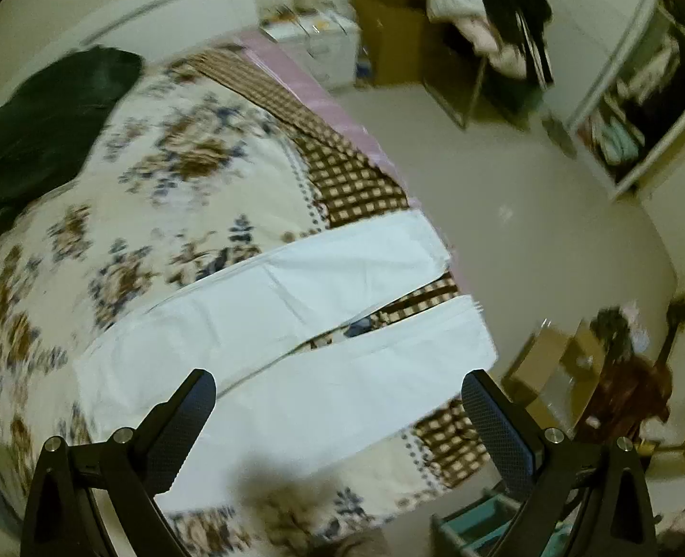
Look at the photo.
the nightstand at [321, 43] depth estimate = 135.3 centimeters
point [106, 330] camera depth = 55.5 centimeters
point [355, 267] ↔ the nightstand at [321, 43] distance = 159.5 centimeters
point [353, 375] camera distance = 56.3 centimeters
d(point [117, 363], point [353, 375]) = 56.3 centimeters
